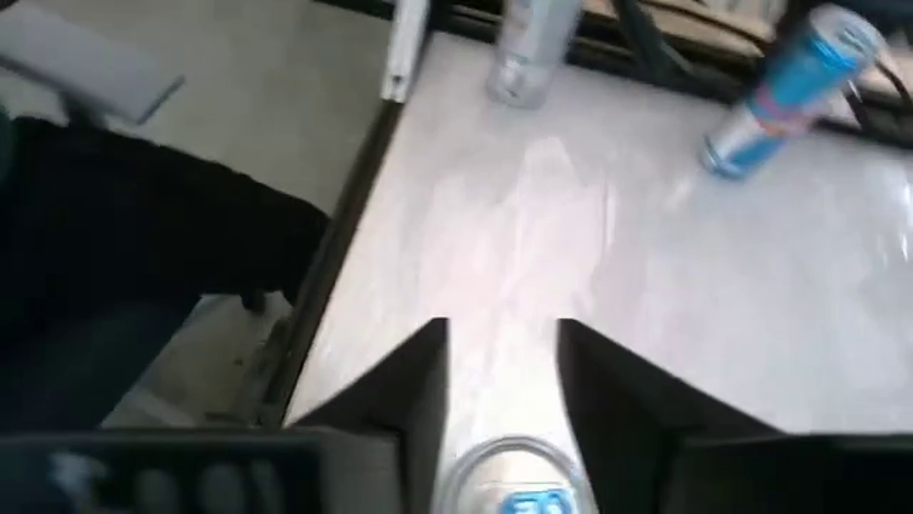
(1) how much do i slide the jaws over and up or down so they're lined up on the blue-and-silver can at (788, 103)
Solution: It needs 23.5cm right and 4.5cm up.
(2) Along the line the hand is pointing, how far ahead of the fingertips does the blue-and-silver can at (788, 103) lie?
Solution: Close to 27.1cm.
